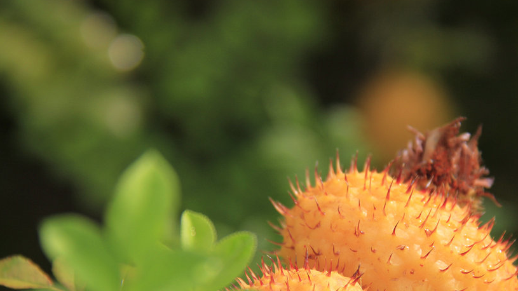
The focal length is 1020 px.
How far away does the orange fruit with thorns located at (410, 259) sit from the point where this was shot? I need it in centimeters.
16.6 cm.
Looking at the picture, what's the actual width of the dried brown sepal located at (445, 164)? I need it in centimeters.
1.4 cm.
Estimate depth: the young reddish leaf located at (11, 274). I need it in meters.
0.162 m.
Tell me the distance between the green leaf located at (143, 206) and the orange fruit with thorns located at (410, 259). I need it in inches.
2.3 in.
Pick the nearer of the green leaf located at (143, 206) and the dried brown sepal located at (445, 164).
The green leaf.
